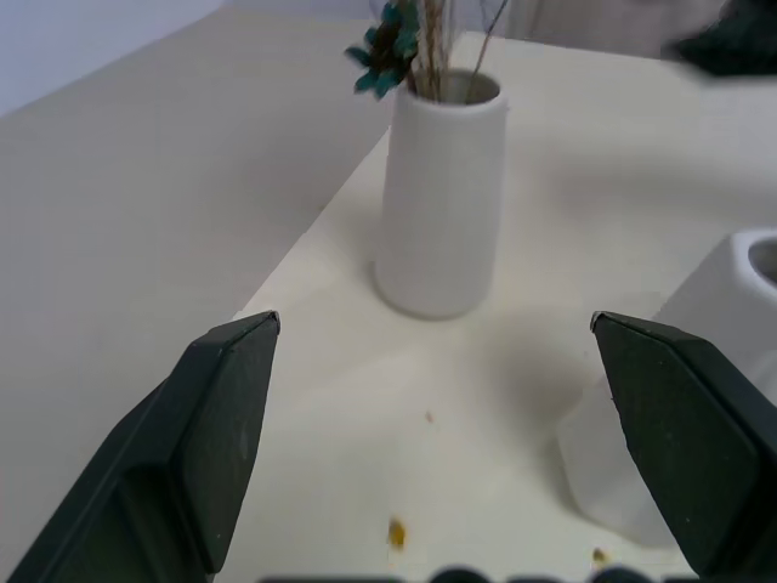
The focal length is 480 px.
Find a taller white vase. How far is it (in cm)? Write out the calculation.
Pixel: (438, 236)
Endpoints: (429, 318), (457, 70)
Apparent size = √((457 - 429)² + (318 - 70)²) = 250 px
Real size ≈ 14.9 cm
Distance = focal length · real size / apparent size = 480 · 14.9 / 250 = 28.6 cm
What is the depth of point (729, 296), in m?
0.148
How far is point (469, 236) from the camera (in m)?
0.281
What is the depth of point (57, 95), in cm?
59.1
